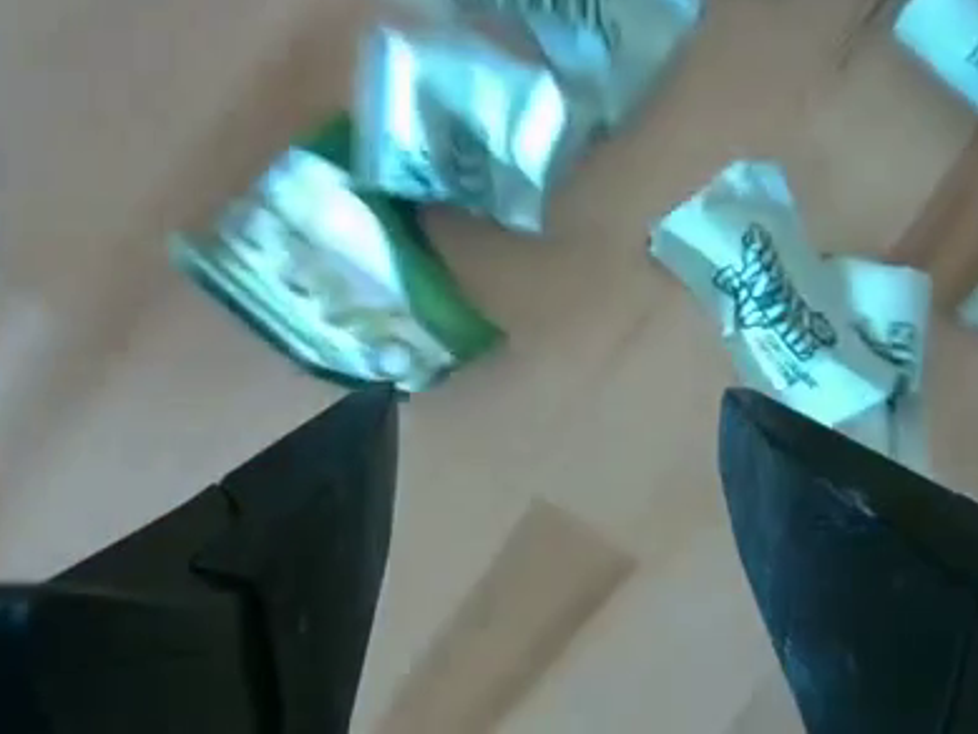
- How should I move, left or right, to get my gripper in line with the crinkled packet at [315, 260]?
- Left
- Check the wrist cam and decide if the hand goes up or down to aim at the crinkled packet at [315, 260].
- Up
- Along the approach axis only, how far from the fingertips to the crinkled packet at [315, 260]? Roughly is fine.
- 36 millimetres
